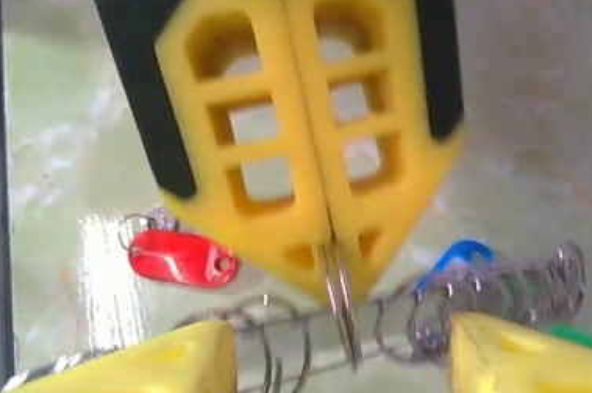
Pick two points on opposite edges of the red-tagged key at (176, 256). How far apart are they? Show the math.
Real span ≈ 5.0 cm
Endpoints: (128, 249), (239, 267)
Span in the image = √((239 − 128)² + (267 − 249)²) = 112 px
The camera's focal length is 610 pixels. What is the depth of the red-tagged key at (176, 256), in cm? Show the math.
Depth = focal length × real span ÷ span in the image = 610 × 5.0 ÷ 112 = 27.2 cm
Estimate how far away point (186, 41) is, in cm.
9.1
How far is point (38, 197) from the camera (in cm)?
28.8
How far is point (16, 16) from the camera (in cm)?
33.8
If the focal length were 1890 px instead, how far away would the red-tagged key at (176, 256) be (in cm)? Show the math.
Depth = focal length × real span ÷ span in the image = 1890 × 5.0 ÷ 112 = 84.4 cm
